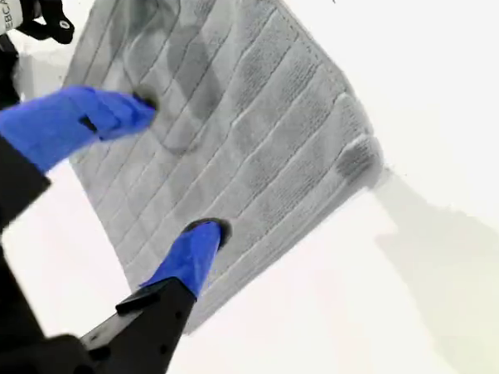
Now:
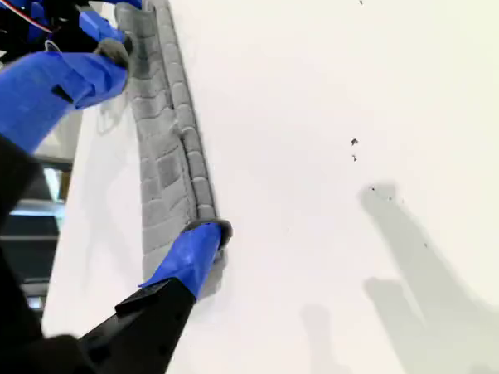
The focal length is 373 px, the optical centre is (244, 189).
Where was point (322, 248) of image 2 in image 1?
[330, 225]
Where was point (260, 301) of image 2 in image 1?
[274, 285]
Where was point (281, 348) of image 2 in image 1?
[307, 322]
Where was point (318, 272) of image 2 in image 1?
[331, 247]
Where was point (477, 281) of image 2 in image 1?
[485, 225]
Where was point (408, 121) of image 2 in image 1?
[393, 97]
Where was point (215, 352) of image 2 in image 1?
[235, 343]
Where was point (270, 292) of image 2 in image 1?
[283, 275]
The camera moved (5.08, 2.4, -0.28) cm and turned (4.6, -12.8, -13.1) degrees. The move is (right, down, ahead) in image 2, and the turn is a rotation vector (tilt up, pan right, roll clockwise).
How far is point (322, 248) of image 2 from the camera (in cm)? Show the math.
Match in image 1: (330, 225)
Lens distortion: small
Corrected for the turn = (330, 225) rotated by (-4.6, 12.8, 13.1) degrees = (410, 290)
Disparity in x = 410 - 322 = 88 px
Pixels from centre = 410 - 244 = 166 px
Depth = (focal length × move right - pixels from centre × move ahead) / disparity = (373 × 5.08 - 166 × (-0.28)) / 88 = (1894.84 - (-46.48)) / 88 = 1941.32 / 88 = 22.1 cm
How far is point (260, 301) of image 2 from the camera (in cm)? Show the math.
Match in image 1: (274, 285)
Lens distortion: small
Corrected for the turn = (274, 285) rotated by (-4.6, 12.8, 13.1) degrees = (334, 336)
Disparity in x = 334 - 260 = 74 px
Pixels from centre = 334 - 244 = 90 px
Depth = (focal length × move right - pixels from centre × move ahead) / disparity = (373 × 5.08 - 90 × (-0.28)) / 74 = (1894.84 - (-25.2)) / 74 = 1920.04 / 74 = 25.9 cm
